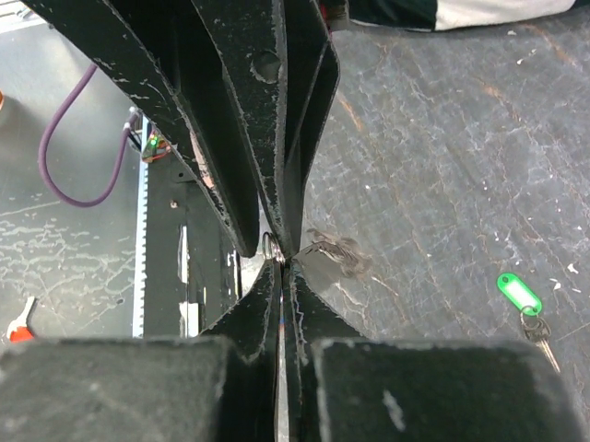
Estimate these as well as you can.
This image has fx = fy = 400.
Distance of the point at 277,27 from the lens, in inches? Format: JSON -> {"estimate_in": 3.7}
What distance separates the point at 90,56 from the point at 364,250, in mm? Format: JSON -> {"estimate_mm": 377}
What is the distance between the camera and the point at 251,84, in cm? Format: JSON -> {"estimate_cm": 10.8}
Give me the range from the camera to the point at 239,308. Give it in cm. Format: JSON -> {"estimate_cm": 9.3}
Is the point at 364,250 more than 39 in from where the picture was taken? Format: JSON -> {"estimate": false}
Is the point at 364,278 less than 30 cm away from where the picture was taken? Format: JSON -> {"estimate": false}
